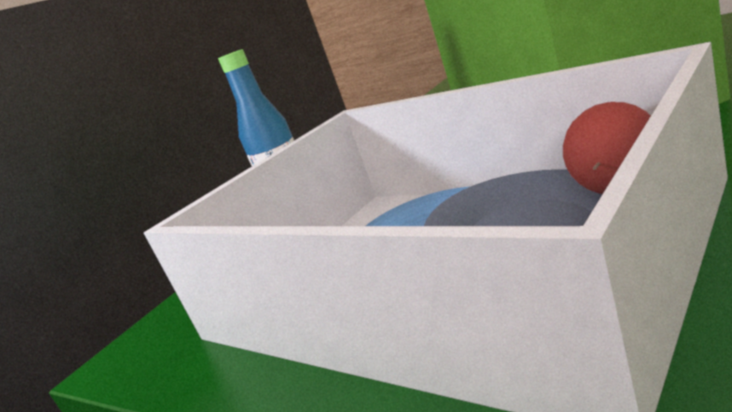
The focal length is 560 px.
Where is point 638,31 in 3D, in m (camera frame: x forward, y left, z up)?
(0.578, -0.282, 0.180)

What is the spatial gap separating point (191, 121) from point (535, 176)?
754 mm

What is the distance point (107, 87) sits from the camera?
95.6cm

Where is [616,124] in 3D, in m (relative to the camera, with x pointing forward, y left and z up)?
(0.429, -0.192, 0.062)

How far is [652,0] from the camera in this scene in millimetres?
573

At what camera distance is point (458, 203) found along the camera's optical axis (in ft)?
1.740

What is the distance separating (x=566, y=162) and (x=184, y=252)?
329mm

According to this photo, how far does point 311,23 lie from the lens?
1401 millimetres

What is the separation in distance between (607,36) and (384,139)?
264 millimetres

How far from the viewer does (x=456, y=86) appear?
0.831m

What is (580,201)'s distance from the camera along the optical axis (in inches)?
19.42

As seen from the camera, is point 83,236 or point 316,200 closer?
point 316,200

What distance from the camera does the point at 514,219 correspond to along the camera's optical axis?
496 millimetres

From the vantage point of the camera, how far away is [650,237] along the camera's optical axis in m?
0.298

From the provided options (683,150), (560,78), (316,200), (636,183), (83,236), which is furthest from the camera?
(83,236)

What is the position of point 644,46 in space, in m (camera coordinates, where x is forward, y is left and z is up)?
(0.585, -0.291, 0.167)

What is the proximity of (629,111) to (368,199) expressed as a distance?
356 millimetres

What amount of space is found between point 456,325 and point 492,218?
204mm

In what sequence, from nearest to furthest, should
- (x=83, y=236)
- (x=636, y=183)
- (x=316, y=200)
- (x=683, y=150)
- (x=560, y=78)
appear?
1. (x=636, y=183)
2. (x=683, y=150)
3. (x=560, y=78)
4. (x=316, y=200)
5. (x=83, y=236)

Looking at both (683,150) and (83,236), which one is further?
(83,236)

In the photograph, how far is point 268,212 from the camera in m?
0.597

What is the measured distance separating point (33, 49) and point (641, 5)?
844mm
